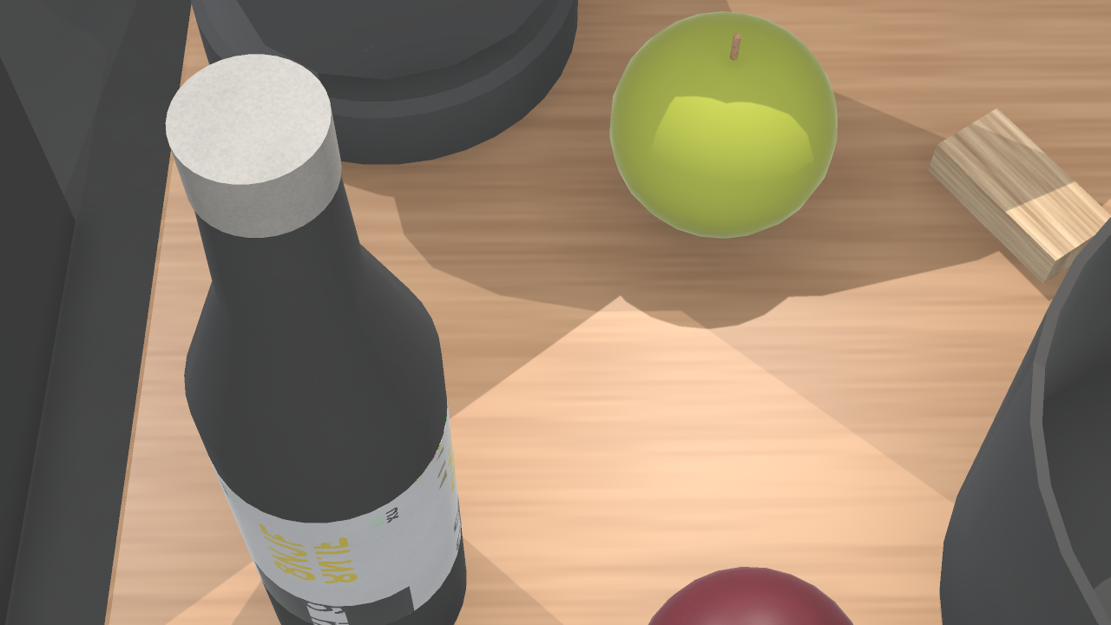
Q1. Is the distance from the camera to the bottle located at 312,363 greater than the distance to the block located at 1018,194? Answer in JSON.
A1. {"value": false}

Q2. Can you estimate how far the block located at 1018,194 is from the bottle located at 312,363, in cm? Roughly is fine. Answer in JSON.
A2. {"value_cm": 31}

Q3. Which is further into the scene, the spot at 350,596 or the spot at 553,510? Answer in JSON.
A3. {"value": "spot at 553,510"}

